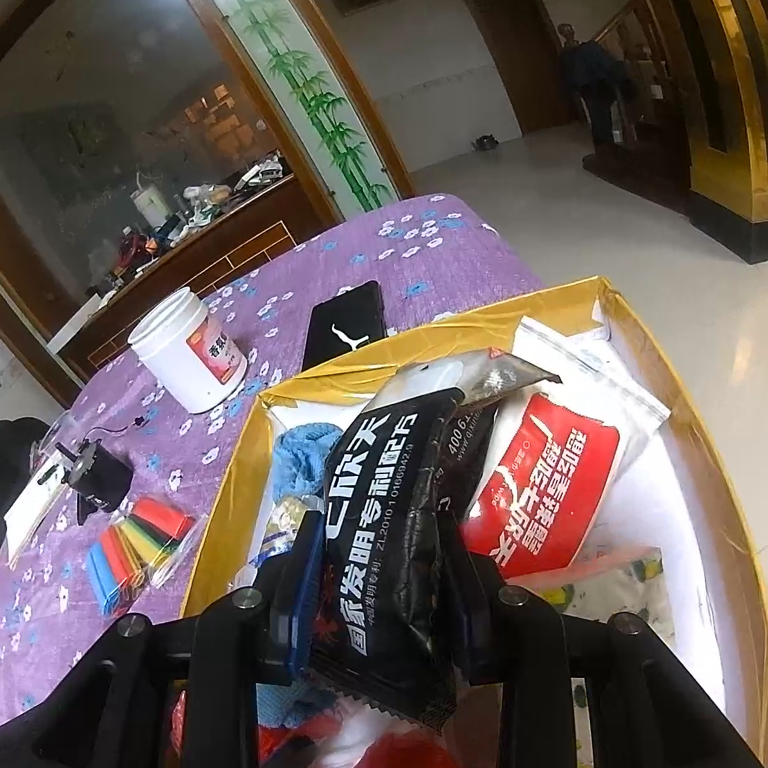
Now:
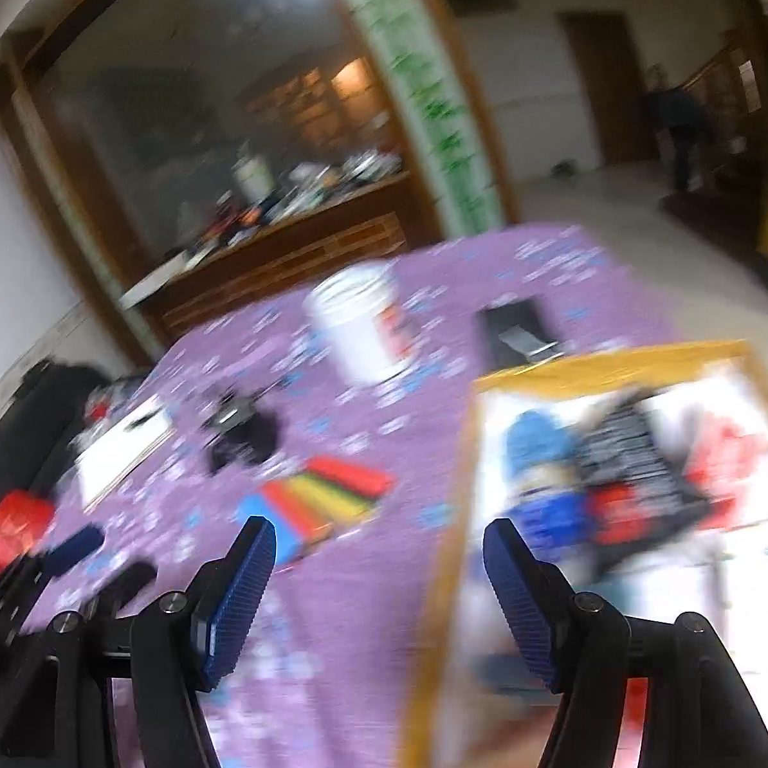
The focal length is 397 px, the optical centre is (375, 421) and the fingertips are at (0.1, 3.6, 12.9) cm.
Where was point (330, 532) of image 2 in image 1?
[145, 577]
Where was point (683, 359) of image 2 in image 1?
[496, 319]
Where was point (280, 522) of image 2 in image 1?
[107, 572]
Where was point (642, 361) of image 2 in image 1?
[443, 333]
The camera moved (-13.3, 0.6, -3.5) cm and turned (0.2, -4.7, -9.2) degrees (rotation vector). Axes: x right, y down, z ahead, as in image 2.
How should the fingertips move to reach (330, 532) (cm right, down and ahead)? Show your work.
Same point in image 1: (145, 577)
Lens distortion: too large to triangulate
Depth: about 29.5 cm
Right of the camera: about -3.4 cm
Down from the camera: about 8.5 cm
Offset = (right, down, depth) - fingertips = (-3.4, 8.5, 29.5) - (0.1, 3.6, 12.9) = (-3.5, 4.9, 16.6) cm
Would closing now pinch that exact spot? no
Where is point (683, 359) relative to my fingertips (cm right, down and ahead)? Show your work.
Same point in image 1: (496, 319)
Lens distortion: too large to triangulate
Depth: about 22.8 cm
Right of the camera: about 23.1 cm
Down from the camera: about -4.6 cm
Offset = (right, down, depth) - fingertips = (23.1, -4.6, 22.8) - (0.1, 3.6, 12.9) = (23.0, -8.2, 9.9) cm
Would closing now pinch that exact spot? no
